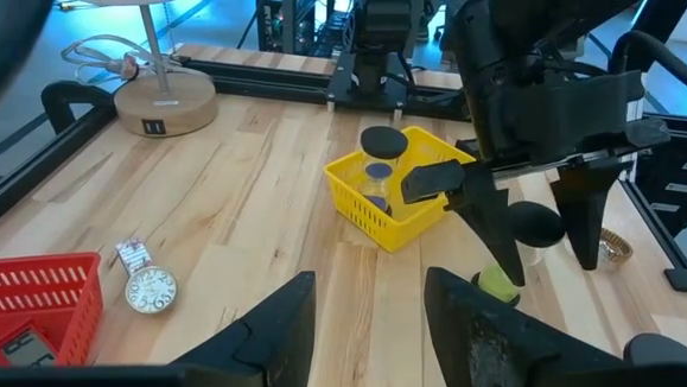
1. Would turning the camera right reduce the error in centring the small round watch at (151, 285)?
no
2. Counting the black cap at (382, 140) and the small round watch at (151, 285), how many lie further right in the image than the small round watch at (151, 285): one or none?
one
